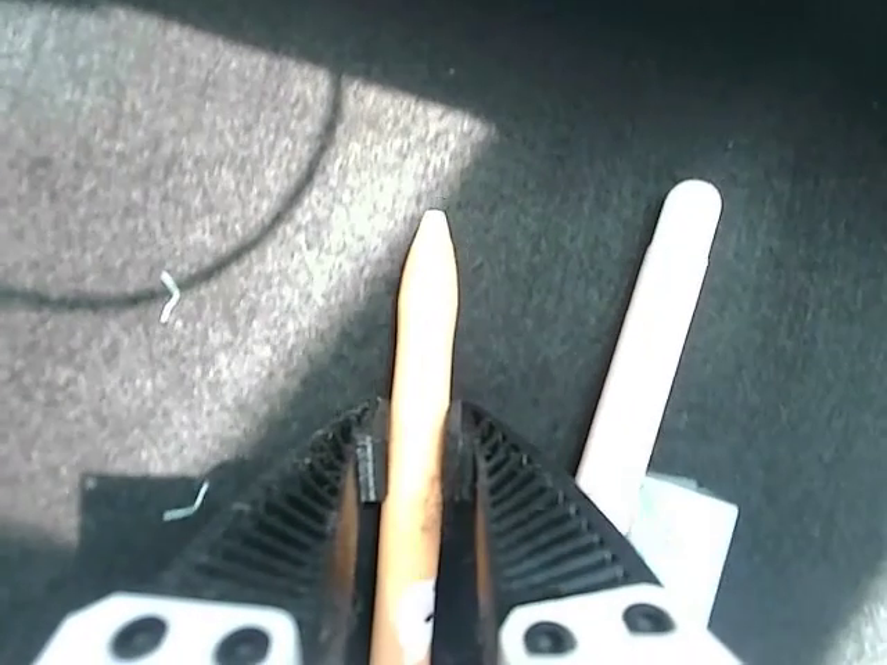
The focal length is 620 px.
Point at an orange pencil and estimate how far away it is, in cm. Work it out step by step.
Location: (427, 319)
Edges: (388, 435), (444, 440)
Size in pixels = √((444 − 388)² + (440 − 435)²) = 56 px
Real size ≈ 1.1 cm
Depth = focal length × real size ÷ size in pixels = 620 × 1.1 ÷ 56 = 12.2 cm
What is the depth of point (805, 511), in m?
0.14
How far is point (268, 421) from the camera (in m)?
0.13
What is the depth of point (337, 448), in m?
0.12
